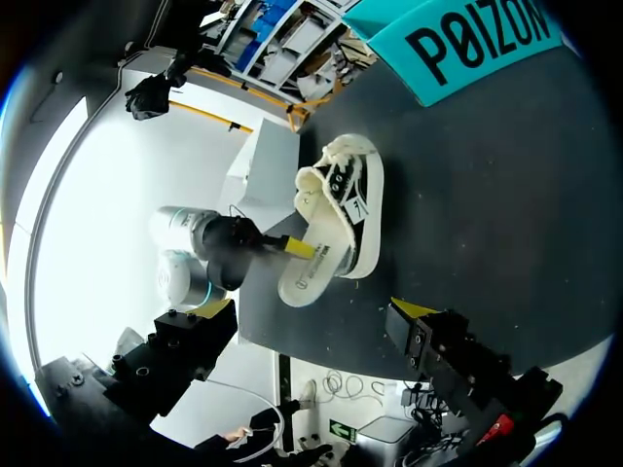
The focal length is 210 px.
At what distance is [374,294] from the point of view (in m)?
0.282

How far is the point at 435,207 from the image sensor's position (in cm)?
23.4

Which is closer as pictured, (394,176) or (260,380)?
(394,176)

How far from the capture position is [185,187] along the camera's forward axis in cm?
141.5

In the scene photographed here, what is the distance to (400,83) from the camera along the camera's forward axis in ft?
1.040

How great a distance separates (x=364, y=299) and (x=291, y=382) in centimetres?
173.1

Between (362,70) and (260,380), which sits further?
(260,380)

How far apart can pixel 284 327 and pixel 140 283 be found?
1.323 m

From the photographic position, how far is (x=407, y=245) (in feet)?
0.848

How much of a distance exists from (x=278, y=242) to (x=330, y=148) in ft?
0.548

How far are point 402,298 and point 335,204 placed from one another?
0.508 feet

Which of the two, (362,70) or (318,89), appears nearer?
(362,70)

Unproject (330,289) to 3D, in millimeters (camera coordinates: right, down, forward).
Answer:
(35, 107, 360)

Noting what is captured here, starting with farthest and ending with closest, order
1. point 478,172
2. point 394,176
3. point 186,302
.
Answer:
1. point 186,302
2. point 394,176
3. point 478,172

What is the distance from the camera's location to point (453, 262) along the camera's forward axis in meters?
0.200

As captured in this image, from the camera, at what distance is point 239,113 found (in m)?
1.778

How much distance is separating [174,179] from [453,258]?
179.3cm

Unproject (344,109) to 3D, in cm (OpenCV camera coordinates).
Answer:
(8.5, -31.4, 46.3)

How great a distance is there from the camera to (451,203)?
0.216 m

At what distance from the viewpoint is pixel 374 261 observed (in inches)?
11.39

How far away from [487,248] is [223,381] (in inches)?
72.73

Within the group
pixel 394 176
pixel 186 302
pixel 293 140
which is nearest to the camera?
pixel 394 176

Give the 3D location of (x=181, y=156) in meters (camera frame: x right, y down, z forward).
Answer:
(-1.115, -0.638, 1.427)
